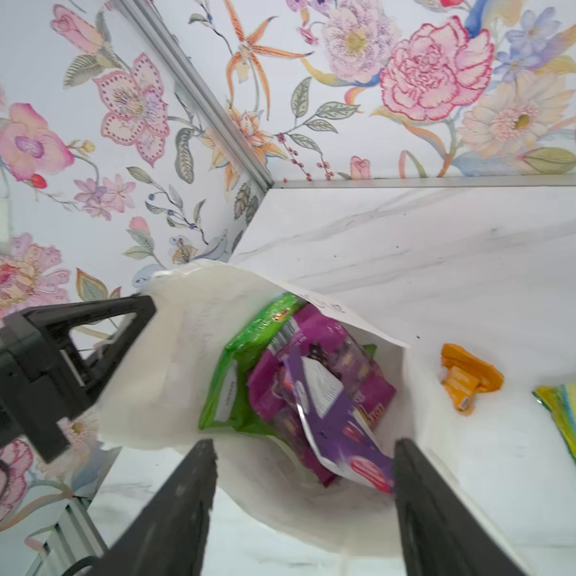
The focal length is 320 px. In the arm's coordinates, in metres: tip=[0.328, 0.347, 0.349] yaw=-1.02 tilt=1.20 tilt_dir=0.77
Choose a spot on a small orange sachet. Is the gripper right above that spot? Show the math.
Small orange sachet: at (468, 377)
Going straight down, the gripper lands at: (462, 527)
Offset right in the picture ≈ 0.047 m
Offset up in the picture ≈ 0.130 m
Picture right, in the arm's axes = (cos(yaw), sin(yaw)) = (cos(-1.02), sin(-1.02)) = (0.523, -0.852)
Picture up, in the arm's axes = (-sin(yaw), cos(yaw)) = (0.852, 0.523)
Move = offset right * picture right + offset up * picture up = 0.047 * (0.523, -0.852) + 0.130 * (0.852, 0.523) = (0.135, 0.028) m
Goal = tip + move = (0.328, 0.347) + (0.135, 0.028) = (0.463, 0.375) m
Length of the move = sqrt(0.135^2 + 0.028^2) = 0.138 m
Lined up (within 0.02 m)? 0.138 >= 0.02, so no
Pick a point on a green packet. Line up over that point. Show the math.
Green packet: at (246, 359)
Going straight down, the gripper lands at: (462, 527)
Offset right in the picture ≈ -0.142 m
Offset up in the picture ≈ 0.122 m
Picture right, in the arm's axes = (cos(yaw), sin(yaw)) = (cos(-1.02), sin(-1.02)) = (0.523, -0.852)
Picture up, in the arm's axes = (-sin(yaw), cos(yaw)) = (0.852, 0.523)
Move = offset right * picture right + offset up * picture up = -0.142 * (0.523, -0.852) + 0.122 * (0.852, 0.523) = (0.030, 0.185) m
Goal = tip + move = (0.328, 0.347) + (0.030, 0.185) = (0.358, 0.532) m
Length of the move = sqrt(0.030^2 + 0.185^2) = 0.187 m
Lined up already (within 0.02 m)? 0.187 >= 0.02, so no
